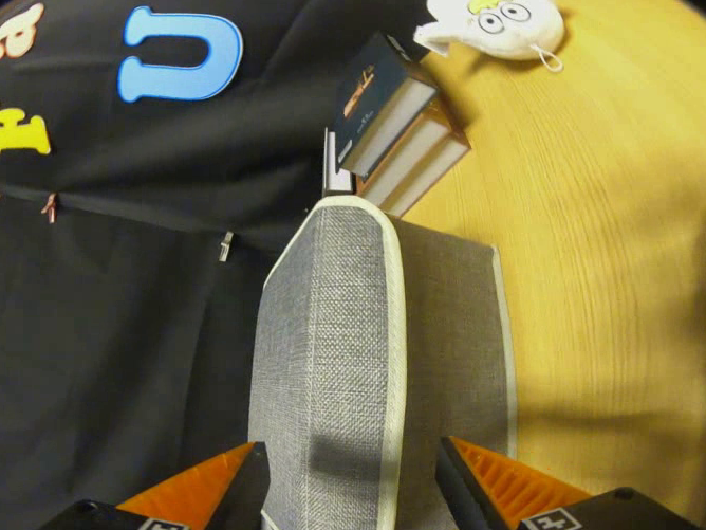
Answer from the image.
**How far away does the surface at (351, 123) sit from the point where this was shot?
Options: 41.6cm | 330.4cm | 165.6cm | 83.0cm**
41.6cm

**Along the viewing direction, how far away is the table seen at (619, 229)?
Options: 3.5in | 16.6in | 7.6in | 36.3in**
7.6in

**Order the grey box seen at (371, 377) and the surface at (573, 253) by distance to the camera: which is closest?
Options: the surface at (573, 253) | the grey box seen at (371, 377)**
the grey box seen at (371, 377)

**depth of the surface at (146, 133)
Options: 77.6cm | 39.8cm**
77.6cm

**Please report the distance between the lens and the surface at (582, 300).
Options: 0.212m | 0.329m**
0.212m

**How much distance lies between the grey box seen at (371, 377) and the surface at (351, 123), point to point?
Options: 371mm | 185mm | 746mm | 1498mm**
371mm

